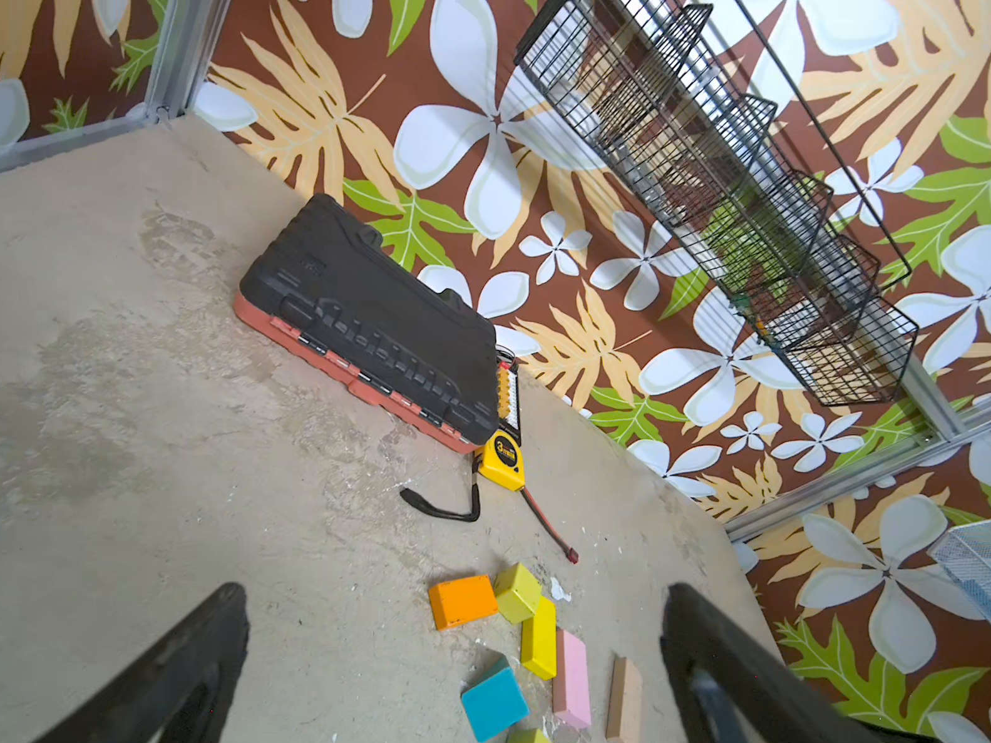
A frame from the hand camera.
> Would the centre of the photo get closer to the black case near (326, 280) if the black case near (326, 280) were nudged slightly rightward?
yes
> Should a planner that only sees the right half of the picture be able to grasp the black case near (326, 280)?
no
> Swiping the yellow cube near (518, 588) away from the gripper: right or left, from the camera's view?
right
